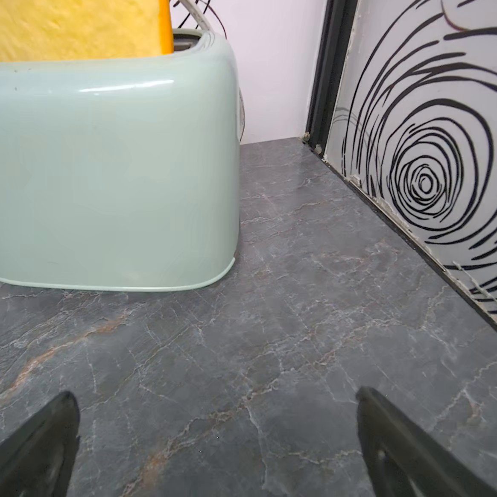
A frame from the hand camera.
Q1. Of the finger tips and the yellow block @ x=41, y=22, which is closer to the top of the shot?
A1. the yellow block @ x=41, y=22

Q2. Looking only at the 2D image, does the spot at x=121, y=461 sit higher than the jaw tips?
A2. no

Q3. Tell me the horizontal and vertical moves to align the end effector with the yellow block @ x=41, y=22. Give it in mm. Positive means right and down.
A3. [-99, -117]

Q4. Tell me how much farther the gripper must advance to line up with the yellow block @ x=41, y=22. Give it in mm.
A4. 130

